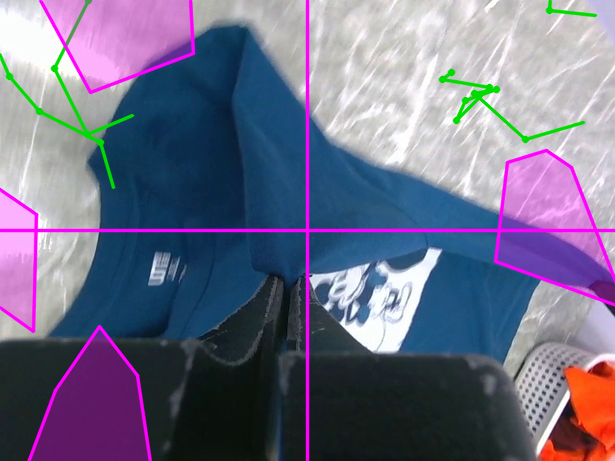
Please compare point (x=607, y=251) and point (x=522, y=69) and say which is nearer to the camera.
point (x=522, y=69)
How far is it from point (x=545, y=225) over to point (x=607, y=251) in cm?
about 25.3cm
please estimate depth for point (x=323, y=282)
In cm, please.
about 36.8cm
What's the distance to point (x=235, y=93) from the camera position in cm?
about 26.5cm
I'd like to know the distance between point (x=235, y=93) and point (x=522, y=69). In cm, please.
about 34.5cm
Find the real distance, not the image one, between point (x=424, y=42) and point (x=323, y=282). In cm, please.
about 24.4cm
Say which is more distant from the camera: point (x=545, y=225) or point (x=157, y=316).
point (x=545, y=225)
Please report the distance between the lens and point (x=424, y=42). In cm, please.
about 34.4cm
